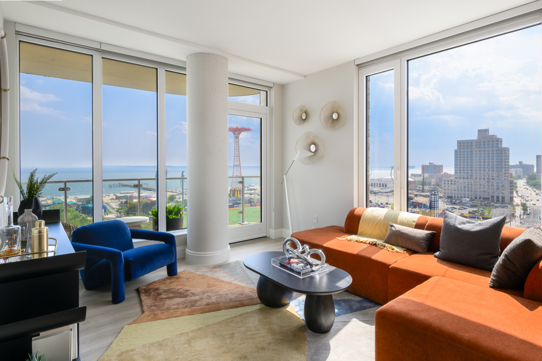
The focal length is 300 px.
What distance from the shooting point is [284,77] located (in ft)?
16.0

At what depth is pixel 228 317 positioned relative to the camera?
2.58 meters

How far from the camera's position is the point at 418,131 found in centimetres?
365

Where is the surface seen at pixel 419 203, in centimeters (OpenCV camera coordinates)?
(183, 28, 365)

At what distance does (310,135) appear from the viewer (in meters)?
4.76

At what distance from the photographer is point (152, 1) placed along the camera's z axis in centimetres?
274

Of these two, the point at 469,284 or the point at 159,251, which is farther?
the point at 159,251

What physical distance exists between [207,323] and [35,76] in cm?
317

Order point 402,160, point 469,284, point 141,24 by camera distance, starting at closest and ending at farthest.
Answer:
point 469,284 < point 141,24 < point 402,160

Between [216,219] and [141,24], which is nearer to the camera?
[141,24]

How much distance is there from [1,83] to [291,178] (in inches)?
152

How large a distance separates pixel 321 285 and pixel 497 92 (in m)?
2.67

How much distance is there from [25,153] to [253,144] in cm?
296

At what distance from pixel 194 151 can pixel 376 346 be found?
3020 millimetres

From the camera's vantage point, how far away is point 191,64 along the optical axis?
393 centimetres

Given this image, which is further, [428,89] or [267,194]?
[267,194]

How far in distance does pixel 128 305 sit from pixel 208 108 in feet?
7.83

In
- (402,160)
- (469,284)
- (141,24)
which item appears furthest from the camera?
(402,160)

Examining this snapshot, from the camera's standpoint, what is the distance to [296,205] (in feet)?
16.9

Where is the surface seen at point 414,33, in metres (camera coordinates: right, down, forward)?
(1.62, -1.66, 3.31)

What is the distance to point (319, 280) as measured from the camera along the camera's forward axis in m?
2.31

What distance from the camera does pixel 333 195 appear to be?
452cm

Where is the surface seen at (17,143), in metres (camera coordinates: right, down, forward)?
(-2.62, -0.39, 3.24)
